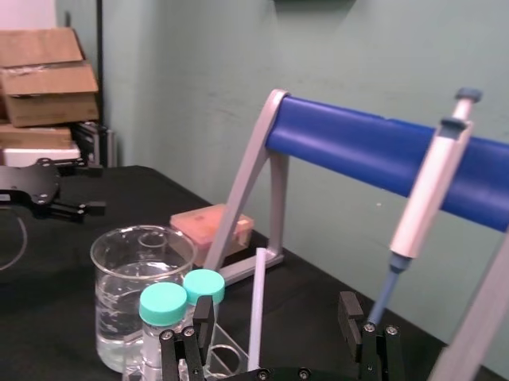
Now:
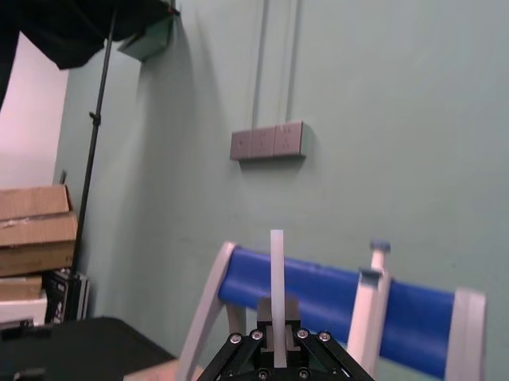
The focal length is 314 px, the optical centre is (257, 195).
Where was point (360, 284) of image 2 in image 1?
[437, 135]
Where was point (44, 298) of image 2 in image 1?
[75, 148]
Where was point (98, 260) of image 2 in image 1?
[121, 114]
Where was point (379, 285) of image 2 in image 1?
[461, 136]
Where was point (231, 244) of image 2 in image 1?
[281, 93]
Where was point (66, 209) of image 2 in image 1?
[79, 58]
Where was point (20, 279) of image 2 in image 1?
[49, 130]
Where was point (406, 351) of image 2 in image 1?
[471, 204]
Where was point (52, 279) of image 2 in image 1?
[79, 131]
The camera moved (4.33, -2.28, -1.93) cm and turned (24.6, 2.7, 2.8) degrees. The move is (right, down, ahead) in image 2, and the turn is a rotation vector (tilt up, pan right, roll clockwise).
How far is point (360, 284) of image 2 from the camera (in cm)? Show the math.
Match in image 1: (437, 135)
Lens distortion: small
With the camera's turn undone = (437, 135) rotated by (-24.6, -2.7, -2.8) degrees = (419, 263)
Parallax in x = 419 − 360 = 59 px
Pixels from centre = 419 − 257 = 162 px
Depth = (focal length × move right − pixels from centre × move ahead) / parallax = (314 × 4.33 − 162 × (-1.93)) / 59 = (1359.62 − (-312.66)) / 59 = 1672.28 / 59 = 28.3 cm
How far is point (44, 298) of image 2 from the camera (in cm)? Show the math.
Match in image 1: (75, 148)
Lens distortion: small
With the camera's turn undone = (75, 148) rotated by (-24.6, -2.7, -2.8) degrees = (49, 296)
Parallax in x = 49 − 44 = 5 px, too small to triangulate
Depth ≈ 158.4 cm
